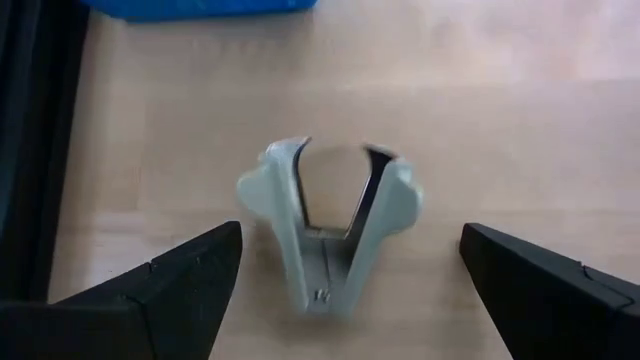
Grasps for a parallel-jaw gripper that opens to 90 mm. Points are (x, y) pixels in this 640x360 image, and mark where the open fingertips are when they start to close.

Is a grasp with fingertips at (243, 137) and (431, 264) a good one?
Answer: Yes

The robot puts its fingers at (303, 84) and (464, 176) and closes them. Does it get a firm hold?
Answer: No

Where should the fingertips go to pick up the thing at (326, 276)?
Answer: [[272, 317], [405, 146]]

